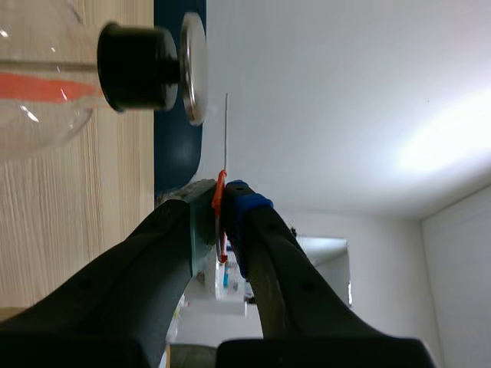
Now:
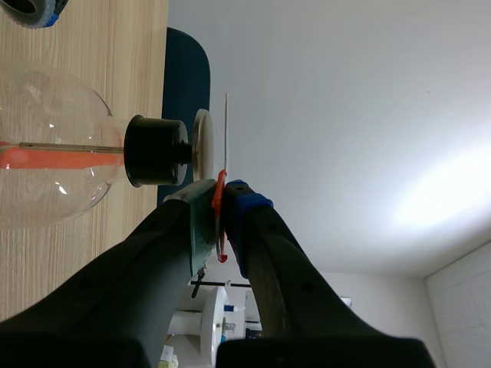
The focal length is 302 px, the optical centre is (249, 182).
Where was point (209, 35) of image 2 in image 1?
out of view
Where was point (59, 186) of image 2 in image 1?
[28, 112]
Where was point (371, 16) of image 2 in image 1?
out of view
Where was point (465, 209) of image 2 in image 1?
[468, 154]
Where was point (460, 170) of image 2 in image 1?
[469, 113]
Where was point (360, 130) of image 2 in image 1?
[368, 69]
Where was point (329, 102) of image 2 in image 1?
[336, 37]
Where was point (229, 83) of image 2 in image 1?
[227, 16]
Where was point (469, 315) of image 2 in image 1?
[459, 255]
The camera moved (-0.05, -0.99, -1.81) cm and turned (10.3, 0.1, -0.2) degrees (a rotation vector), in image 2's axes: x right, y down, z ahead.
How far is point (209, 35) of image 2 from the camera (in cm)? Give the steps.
Same point in image 1: out of view, so can't triangulate
Estimated depth ≈ 98.6 cm
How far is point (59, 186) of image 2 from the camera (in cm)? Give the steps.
Same point in image 1: (28, 112)
Lens distortion: too large to triangulate
Estimated depth ≈ 14.6 cm
